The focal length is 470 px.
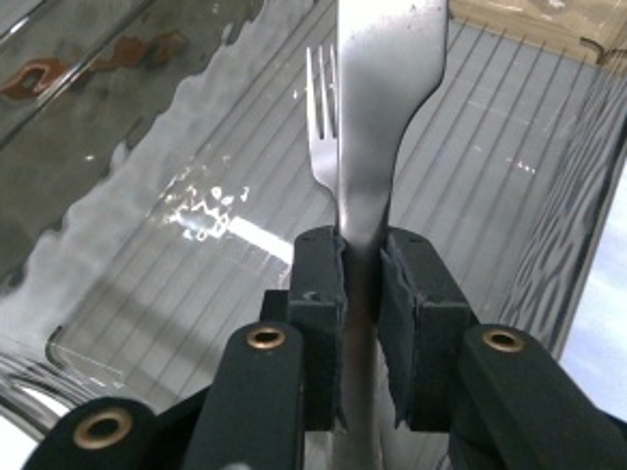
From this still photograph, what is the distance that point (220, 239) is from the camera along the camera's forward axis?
0.198 m

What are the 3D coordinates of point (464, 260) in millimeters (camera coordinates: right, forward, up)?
(60, 187, -10)

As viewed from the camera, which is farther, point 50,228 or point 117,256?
point 117,256

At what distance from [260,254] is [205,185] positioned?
43 mm

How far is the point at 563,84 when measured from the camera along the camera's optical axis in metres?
0.223

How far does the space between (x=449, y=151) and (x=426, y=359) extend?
6.05 inches

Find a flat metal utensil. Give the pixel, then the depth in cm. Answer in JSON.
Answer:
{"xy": [387, 69], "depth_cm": 8.5}

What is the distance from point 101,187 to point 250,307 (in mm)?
72

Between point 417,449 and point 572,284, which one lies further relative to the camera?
point 417,449

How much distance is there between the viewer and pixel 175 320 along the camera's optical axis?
0.184m

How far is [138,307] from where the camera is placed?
187 mm

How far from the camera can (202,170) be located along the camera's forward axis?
21.3 cm

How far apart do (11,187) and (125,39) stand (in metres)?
0.061

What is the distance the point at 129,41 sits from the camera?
0.515ft

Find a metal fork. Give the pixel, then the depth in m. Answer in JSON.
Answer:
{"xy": [318, 110], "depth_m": 0.224}

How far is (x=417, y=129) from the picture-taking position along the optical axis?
0.708 feet

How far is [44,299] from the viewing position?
0.172 meters

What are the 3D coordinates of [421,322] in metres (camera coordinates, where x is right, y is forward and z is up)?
(0.017, 0.073, -0.014)

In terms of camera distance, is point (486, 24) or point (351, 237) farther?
point (486, 24)
